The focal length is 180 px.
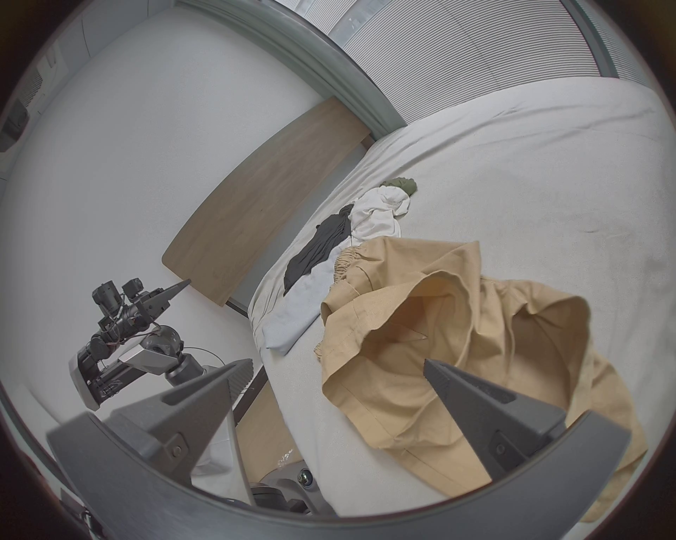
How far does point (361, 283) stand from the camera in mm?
230

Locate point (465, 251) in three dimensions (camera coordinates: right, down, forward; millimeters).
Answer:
(147, -21, 182)

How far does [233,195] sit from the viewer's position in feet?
2.62

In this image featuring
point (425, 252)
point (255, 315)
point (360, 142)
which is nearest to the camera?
point (425, 252)

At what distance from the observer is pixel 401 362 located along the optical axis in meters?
0.20

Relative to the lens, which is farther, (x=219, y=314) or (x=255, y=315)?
(x=219, y=314)

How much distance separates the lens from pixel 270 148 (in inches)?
33.68

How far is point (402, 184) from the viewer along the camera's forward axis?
1.435 ft

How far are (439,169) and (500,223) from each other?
0.27m

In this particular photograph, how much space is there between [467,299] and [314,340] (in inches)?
11.62

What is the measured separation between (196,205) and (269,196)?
38.3 centimetres

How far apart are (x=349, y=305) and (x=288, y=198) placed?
0.89 m

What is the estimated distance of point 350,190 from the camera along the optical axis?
0.80 m

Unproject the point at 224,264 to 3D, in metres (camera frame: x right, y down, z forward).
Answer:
(-0.553, -0.030, 0.803)

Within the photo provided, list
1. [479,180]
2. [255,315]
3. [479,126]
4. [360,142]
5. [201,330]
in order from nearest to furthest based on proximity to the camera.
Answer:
[479,180]
[479,126]
[255,315]
[201,330]
[360,142]

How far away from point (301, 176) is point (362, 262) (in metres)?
0.90

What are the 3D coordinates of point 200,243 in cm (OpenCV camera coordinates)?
(-65.6, -13.0, 74.7)

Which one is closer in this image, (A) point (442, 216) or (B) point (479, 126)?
(A) point (442, 216)

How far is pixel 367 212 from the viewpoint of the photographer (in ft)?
1.41

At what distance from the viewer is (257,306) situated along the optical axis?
76.7 cm

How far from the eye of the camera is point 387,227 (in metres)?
0.38

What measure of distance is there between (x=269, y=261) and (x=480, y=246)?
3.005ft

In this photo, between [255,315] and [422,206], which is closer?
[422,206]
